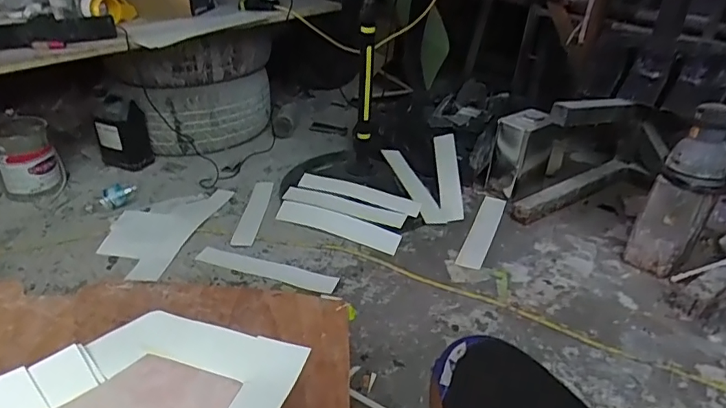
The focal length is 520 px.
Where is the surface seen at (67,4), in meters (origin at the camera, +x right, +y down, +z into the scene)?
(-0.852, -0.576, 1.459)

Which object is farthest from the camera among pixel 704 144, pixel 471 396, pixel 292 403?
pixel 704 144

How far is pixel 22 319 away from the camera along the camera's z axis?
745mm

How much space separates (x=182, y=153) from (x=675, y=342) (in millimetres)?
1503

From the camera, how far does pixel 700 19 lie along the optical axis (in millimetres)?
1503

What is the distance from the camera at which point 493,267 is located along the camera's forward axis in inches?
50.49

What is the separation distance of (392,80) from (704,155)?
47.52 inches

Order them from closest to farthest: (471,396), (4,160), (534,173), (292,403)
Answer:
(471,396), (292,403), (4,160), (534,173)

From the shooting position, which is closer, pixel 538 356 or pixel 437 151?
pixel 538 356

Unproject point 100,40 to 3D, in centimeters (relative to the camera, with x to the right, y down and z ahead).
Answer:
(-69.6, -43.2, 133.9)

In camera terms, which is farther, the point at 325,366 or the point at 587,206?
the point at 587,206

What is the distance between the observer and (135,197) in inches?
57.69

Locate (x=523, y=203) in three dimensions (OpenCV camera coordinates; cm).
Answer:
(44.7, -0.1, 148.2)

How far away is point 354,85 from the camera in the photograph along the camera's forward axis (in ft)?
6.31

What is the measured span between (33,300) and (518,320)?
0.94 metres

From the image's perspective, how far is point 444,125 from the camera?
5.725ft

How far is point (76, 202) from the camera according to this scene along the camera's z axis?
1.49 metres

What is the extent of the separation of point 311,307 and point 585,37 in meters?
1.69

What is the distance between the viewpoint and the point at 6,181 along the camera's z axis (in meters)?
1.49

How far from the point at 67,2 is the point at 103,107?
1.018 feet

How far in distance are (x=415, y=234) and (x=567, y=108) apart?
0.49 meters

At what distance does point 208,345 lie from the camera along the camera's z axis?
0.52m
